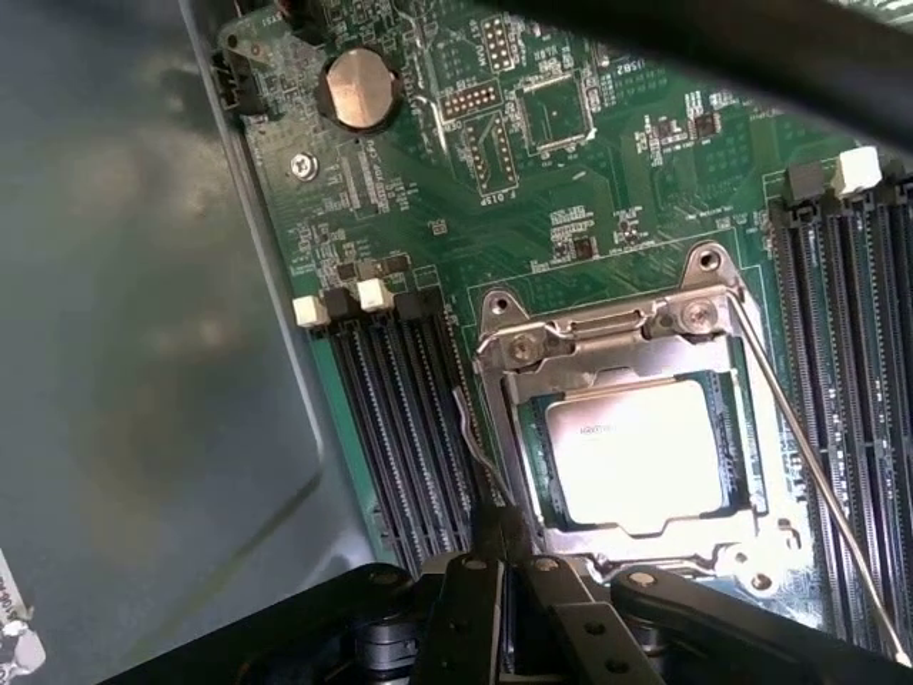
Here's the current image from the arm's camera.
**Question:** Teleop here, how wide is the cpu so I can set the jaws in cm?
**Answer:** 4.2 cm

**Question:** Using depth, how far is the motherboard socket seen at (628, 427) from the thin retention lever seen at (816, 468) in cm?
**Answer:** 4.4 cm

